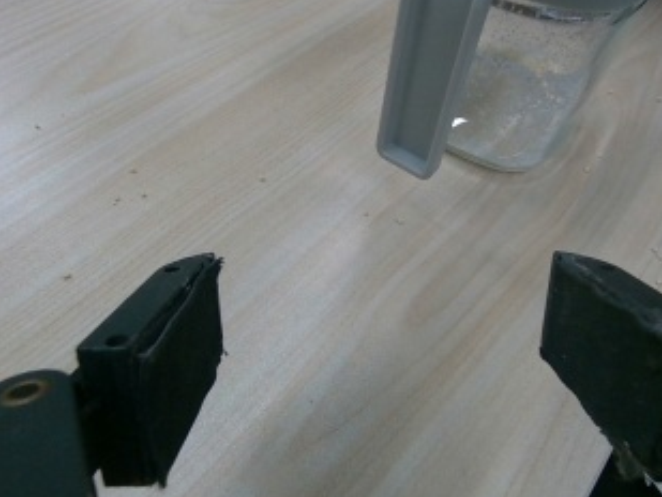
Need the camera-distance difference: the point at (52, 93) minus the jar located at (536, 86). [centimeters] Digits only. 5.4
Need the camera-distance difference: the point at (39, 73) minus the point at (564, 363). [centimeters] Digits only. 12.7
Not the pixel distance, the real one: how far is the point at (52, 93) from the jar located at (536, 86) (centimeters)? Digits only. 20.2
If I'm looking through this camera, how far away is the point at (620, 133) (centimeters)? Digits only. 19.9
